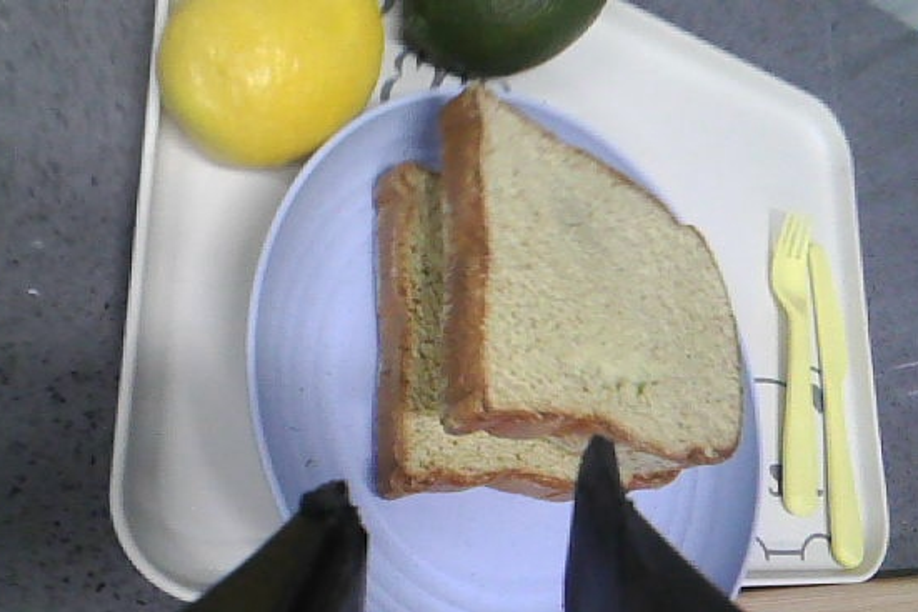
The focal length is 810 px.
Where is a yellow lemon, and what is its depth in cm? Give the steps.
Pixel: (270, 65)
Edge pixels: (160, 84), (375, 84)
Apparent size = 375 - 160 = 215 px
Real size ~ 6.6 cm
Distance from the camera = focal length * real size / apparent size = 810 * 6.6 / 215 = 24.9 cm
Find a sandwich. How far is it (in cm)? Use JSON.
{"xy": [587, 317], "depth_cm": 26.7}
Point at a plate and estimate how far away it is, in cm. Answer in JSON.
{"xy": [502, 601], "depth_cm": 29.4}
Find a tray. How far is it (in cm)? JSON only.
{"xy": [185, 382], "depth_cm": 25.7}
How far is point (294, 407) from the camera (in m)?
0.252
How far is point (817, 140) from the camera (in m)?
0.476
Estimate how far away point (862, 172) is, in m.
0.517
